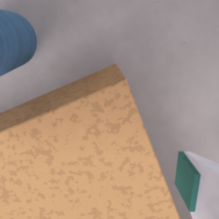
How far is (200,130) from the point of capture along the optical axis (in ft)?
0.644

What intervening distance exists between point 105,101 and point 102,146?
2.6cm

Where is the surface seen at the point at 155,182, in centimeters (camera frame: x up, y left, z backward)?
(-4.3, -2.7, -13.9)

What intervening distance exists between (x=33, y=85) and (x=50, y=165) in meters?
0.071

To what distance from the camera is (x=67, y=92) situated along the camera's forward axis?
14.8cm

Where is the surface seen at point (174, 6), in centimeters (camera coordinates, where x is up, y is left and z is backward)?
(7.1, -4.5, -16.4)

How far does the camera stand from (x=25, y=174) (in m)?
0.132

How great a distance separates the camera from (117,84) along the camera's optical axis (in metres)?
0.118

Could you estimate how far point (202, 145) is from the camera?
20.1 centimetres

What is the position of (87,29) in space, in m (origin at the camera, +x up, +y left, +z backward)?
(0.056, 0.016, -0.164)

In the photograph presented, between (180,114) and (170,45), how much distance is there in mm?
55

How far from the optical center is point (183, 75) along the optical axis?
0.180 m

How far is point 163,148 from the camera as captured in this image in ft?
0.655

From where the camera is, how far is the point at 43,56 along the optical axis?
0.168 metres

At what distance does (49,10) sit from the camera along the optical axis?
159 millimetres
